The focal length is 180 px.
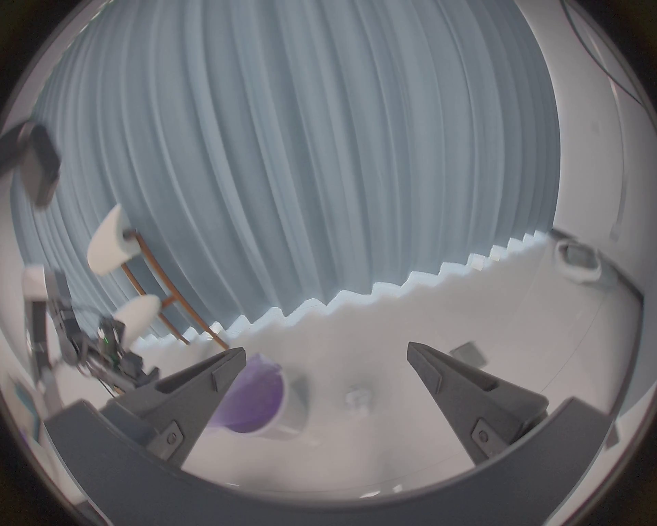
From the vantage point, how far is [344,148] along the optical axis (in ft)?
1.801

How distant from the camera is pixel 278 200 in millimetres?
687

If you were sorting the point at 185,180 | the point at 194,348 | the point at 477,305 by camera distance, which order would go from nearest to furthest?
the point at 185,180 → the point at 477,305 → the point at 194,348

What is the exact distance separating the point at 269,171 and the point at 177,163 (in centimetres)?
36.1

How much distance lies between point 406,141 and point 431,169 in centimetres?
15.9

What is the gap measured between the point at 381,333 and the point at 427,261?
46.0 cm

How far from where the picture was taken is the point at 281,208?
0.705 m

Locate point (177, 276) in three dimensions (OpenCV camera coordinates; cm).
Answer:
(-77.2, 6.6, 73.9)

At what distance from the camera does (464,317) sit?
0.630 meters

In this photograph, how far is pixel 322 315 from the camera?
0.873m

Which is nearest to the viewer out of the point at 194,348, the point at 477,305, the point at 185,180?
the point at 185,180

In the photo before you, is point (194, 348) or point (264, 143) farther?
point (194, 348)

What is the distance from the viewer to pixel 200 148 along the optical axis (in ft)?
1.634

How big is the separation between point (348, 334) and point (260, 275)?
496mm

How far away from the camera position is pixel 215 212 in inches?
24.92

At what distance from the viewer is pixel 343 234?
2.487 feet

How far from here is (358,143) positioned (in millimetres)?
573

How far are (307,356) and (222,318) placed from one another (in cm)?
51.4

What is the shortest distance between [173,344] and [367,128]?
1.583 metres

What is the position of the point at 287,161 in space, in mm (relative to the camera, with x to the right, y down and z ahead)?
(-137, -349, 544)

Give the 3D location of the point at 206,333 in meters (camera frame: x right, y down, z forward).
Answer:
(-0.750, 0.429, 0.918)

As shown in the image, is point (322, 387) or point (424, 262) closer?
point (322, 387)

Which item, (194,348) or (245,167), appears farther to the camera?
(194,348)
